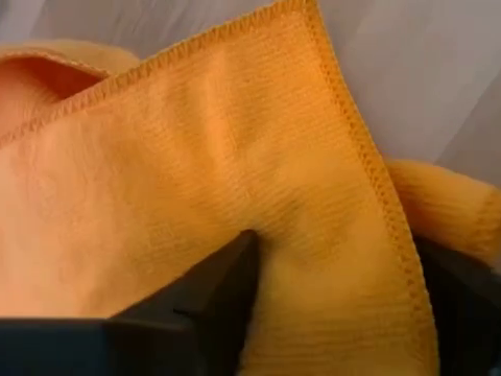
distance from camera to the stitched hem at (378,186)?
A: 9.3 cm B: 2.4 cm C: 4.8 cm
A
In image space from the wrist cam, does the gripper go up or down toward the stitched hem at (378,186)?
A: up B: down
A
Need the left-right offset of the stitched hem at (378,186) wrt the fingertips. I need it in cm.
right: 1.3 cm
